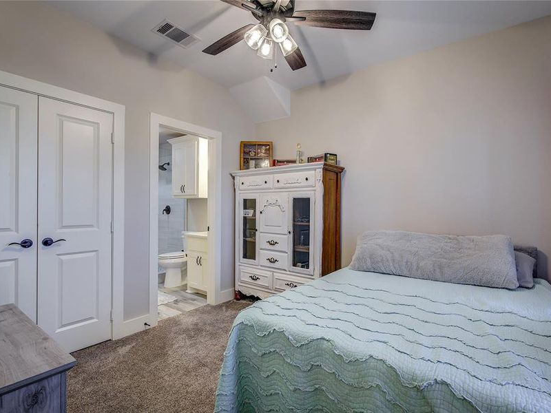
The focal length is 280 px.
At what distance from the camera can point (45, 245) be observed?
2.13 metres

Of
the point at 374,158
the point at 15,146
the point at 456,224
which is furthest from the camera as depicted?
the point at 374,158

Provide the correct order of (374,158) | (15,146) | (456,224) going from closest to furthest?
(15,146), (456,224), (374,158)

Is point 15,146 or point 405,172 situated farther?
point 405,172

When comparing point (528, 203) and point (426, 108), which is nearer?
point (528, 203)

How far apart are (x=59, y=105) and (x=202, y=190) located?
6.36ft

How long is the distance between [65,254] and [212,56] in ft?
7.35

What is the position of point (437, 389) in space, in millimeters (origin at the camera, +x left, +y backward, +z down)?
(-507, -858, 575)

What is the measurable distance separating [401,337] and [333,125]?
2585mm

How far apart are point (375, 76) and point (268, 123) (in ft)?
4.82

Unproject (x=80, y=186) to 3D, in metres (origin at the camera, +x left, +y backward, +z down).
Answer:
(1.60, -2.31, -0.17)

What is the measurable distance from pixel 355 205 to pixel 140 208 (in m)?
2.20

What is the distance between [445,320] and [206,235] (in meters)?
2.96

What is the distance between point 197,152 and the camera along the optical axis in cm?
397

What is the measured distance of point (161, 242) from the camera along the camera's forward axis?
5032mm

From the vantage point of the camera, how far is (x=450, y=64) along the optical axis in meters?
2.52

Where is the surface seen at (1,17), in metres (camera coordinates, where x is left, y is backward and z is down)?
(1.87, -1.93, -1.29)

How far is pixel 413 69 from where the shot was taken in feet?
8.89

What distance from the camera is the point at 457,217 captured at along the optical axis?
247cm

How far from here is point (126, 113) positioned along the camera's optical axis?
2586mm

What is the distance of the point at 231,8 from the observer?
2111mm

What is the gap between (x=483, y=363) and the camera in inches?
36.4

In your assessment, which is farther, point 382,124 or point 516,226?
point 382,124
